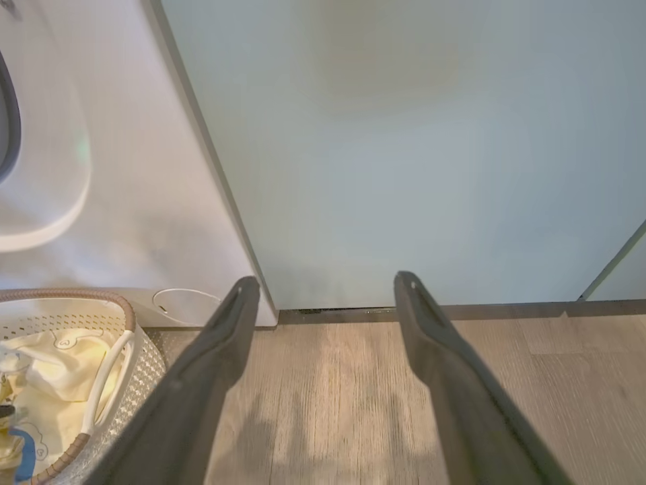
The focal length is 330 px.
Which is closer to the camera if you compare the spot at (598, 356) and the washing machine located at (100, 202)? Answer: washing machine located at (100, 202)
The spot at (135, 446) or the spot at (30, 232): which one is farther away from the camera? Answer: spot at (30, 232)
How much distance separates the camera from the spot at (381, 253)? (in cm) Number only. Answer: 35.8
